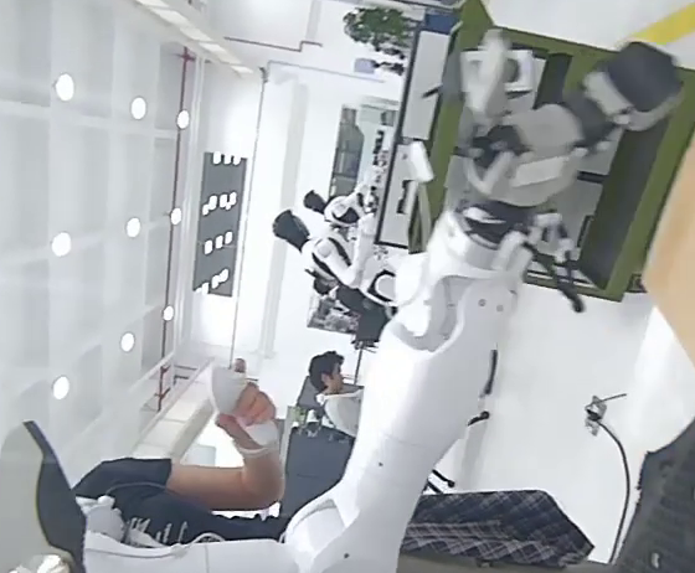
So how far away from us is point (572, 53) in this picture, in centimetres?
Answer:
approximately 161.1 cm
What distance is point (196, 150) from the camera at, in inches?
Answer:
approximately 274.4 in
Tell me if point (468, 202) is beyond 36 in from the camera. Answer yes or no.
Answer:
no
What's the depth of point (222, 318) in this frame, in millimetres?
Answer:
approximately 6854 mm
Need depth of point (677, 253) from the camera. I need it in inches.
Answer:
approximately 12.6 in
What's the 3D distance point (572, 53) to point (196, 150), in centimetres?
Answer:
approximately 589.8 cm
